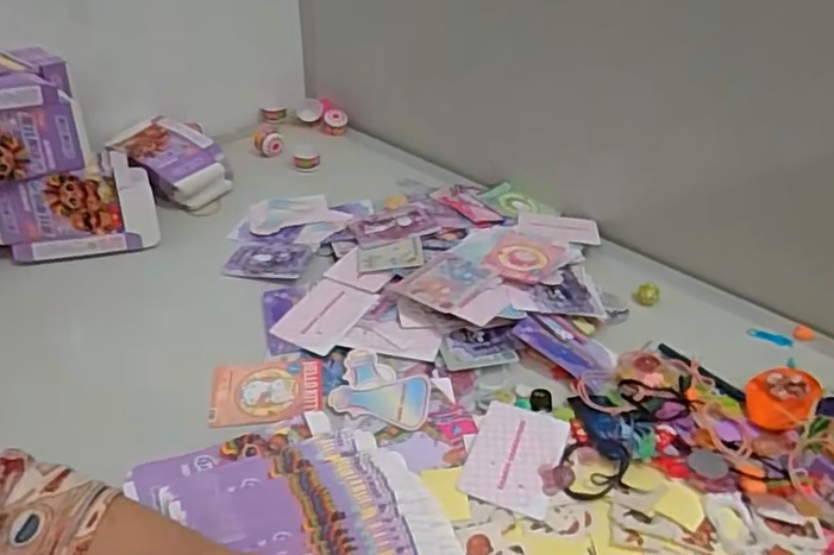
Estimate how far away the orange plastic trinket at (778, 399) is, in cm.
53.0
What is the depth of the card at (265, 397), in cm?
53.8
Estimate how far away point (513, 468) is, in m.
0.485
